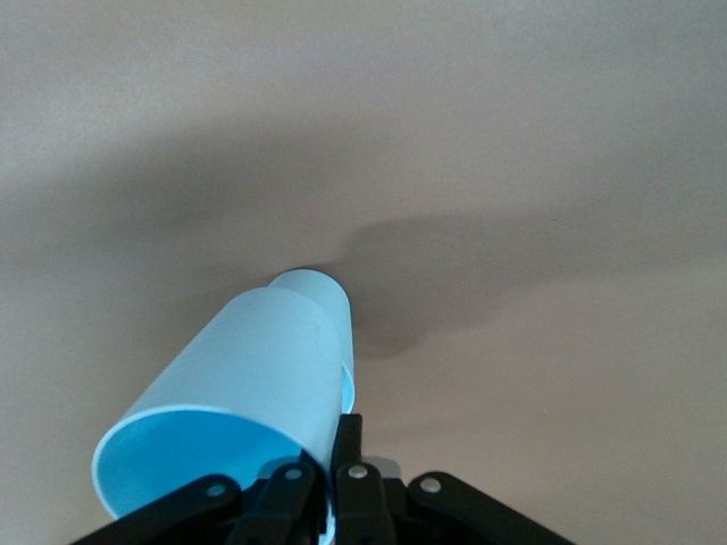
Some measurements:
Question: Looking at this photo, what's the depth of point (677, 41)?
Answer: Looks like 8.2 inches.

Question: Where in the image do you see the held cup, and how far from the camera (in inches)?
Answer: (251, 376), 5.2 inches

